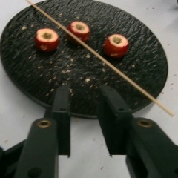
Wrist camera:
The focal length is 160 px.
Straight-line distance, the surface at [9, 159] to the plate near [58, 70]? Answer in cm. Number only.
13.4
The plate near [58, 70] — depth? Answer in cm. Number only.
18.6
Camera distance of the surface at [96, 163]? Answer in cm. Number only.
14.9
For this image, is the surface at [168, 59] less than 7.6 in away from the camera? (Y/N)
N
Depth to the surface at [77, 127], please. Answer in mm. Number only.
163
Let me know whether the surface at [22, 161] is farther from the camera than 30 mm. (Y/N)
Y
